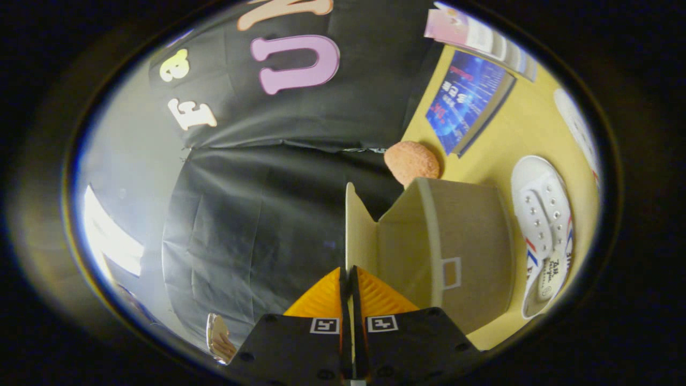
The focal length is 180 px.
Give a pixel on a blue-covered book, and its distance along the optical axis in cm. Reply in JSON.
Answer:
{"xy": [467, 102], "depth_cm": 21.9}

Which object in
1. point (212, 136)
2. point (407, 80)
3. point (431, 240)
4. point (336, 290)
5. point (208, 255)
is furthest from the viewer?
point (212, 136)

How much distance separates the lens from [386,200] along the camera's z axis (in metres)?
0.748

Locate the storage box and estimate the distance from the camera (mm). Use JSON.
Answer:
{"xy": [455, 241], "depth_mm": 163}

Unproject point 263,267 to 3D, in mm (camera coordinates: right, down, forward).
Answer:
(-321, 296, 574)

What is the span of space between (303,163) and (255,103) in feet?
1.276

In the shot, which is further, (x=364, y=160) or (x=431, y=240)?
(x=364, y=160)

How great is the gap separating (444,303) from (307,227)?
0.583m

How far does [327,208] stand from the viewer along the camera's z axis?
690 millimetres

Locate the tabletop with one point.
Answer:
(515, 134)

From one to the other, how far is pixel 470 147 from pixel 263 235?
0.735 meters

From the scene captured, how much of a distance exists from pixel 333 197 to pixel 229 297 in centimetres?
69.6

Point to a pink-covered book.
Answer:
(477, 35)

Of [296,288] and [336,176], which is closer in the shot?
[296,288]

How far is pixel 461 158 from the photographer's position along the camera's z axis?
0.321 metres

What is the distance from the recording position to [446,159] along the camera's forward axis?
1.249ft

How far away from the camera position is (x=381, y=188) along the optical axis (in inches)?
29.68

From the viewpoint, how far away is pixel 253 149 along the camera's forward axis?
772 mm

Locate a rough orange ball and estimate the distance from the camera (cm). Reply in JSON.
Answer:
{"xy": [411, 162], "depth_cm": 40.0}

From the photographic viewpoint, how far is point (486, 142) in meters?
0.235

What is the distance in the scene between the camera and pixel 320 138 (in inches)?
30.14

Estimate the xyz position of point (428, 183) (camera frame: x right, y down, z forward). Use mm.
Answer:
(96, -23, 192)
